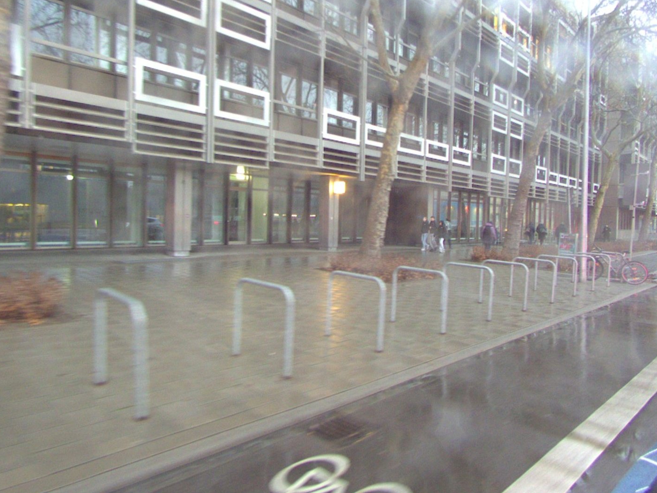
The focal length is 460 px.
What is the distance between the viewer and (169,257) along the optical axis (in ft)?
46.2

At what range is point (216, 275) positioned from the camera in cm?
1086

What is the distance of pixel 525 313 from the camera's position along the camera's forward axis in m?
8.56

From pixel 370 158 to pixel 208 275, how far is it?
10.7 metres

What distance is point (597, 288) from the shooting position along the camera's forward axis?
12300mm

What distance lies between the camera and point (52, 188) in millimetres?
23534

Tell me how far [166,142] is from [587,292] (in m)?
11.3

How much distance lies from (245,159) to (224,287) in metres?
7.64

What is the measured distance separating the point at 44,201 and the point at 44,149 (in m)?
11.9

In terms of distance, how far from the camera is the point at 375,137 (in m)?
21.5

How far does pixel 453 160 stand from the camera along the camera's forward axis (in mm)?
24731

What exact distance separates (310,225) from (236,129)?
922 cm

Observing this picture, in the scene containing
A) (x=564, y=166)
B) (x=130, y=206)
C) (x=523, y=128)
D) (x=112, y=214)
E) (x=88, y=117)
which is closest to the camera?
(x=88, y=117)

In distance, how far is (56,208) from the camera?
23218 millimetres

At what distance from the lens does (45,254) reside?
41.9ft

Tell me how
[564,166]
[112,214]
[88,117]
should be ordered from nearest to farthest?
1. [88,117]
2. [112,214]
3. [564,166]

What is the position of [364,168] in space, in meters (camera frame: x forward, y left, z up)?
(19.23, -1.47, 3.09)

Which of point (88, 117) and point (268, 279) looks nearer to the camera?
point (268, 279)

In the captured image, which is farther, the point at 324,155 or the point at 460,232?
the point at 460,232

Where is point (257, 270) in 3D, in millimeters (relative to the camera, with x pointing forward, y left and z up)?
(12190, 1880, -602)

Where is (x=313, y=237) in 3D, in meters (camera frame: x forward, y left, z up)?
(23.68, 0.83, 0.45)

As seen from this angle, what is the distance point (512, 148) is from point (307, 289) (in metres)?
30.0

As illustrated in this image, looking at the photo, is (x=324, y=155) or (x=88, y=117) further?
(x=324, y=155)
